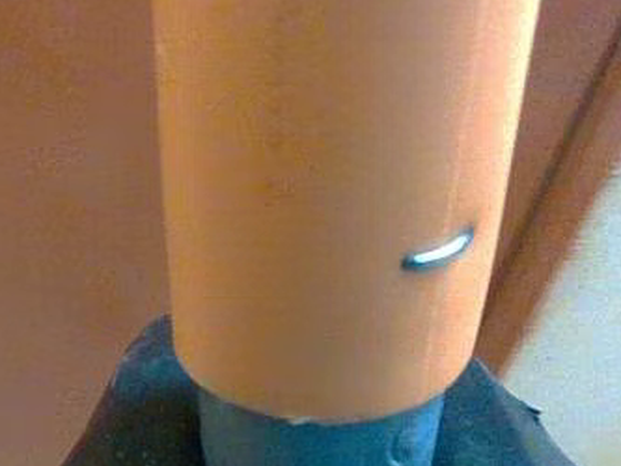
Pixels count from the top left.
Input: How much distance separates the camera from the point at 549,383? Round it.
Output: 67 centimeters.
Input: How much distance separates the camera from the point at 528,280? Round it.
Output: 60 centimeters.
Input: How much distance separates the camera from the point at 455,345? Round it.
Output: 6 centimeters.
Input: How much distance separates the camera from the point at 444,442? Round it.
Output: 7 centimeters.
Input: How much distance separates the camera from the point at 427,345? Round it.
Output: 6 centimeters.
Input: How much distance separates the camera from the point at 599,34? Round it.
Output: 51 centimeters.
